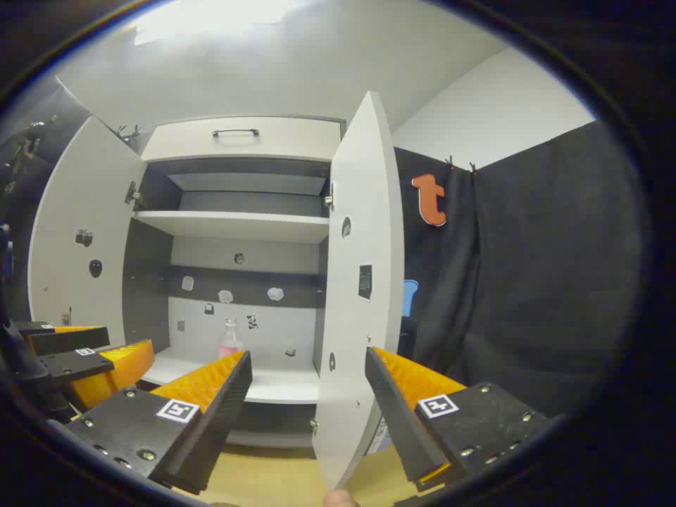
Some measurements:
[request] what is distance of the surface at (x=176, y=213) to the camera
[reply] Somewhere near 0.412 m.
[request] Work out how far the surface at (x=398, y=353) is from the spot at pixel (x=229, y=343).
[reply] Looks like 0.622 m.
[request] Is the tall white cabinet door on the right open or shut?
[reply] The right cabinet door is open.
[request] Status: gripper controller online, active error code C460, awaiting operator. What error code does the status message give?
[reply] The error code is C460.
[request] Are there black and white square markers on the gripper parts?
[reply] Yes, there are.
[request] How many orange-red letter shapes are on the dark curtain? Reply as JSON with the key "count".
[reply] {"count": 1}
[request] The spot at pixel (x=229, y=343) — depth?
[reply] 0.488 m from the camera.
